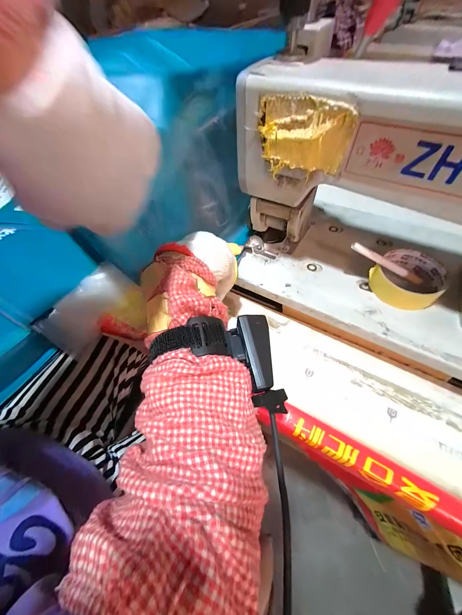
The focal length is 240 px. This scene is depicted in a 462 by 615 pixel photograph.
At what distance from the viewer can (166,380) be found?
0.531 feet

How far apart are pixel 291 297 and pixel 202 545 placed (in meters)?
0.262

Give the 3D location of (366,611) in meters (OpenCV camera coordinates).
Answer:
(0.449, 1.006, 0.783)

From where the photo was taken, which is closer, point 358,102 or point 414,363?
point 358,102

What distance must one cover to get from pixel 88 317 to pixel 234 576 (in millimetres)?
356

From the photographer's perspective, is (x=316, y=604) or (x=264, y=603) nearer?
(x=264, y=603)

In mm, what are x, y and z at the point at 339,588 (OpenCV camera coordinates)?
(385, 999, 841)

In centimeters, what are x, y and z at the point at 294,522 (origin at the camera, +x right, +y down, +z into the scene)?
(20.7, 70.2, 77.3)

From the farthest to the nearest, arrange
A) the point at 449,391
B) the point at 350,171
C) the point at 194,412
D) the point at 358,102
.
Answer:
1. the point at 449,391
2. the point at 350,171
3. the point at 358,102
4. the point at 194,412

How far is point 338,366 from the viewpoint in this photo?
317mm

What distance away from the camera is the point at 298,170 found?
9.48 inches

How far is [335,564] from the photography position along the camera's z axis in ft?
2.899

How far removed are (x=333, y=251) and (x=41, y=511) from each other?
1.399 feet

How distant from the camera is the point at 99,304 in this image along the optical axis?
14.60 inches

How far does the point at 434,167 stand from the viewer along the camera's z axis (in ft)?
0.636

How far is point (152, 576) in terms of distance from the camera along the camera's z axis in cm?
9.3

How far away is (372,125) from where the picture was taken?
7.73 inches

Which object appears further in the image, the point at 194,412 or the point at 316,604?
the point at 316,604

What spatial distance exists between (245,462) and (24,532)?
150 mm

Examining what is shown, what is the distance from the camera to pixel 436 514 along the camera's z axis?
0.236 m

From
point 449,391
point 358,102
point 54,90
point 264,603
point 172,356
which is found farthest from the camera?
point 264,603

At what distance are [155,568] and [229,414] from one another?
78 millimetres

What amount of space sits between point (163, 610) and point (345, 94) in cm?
32.7
